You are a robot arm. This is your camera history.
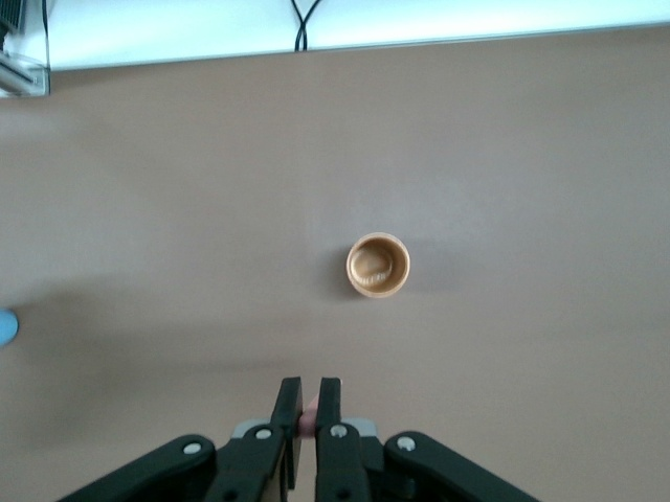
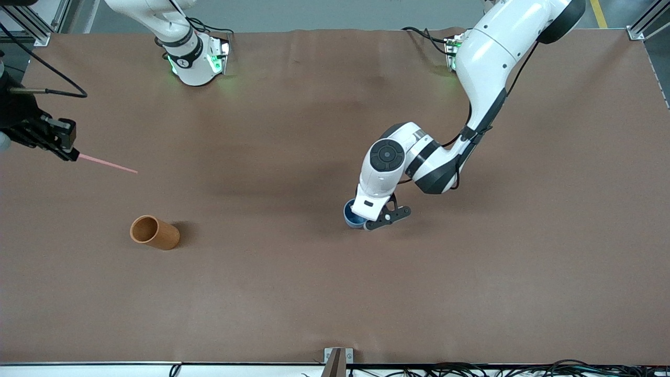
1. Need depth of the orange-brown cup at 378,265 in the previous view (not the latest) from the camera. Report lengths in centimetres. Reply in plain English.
61.9 centimetres.
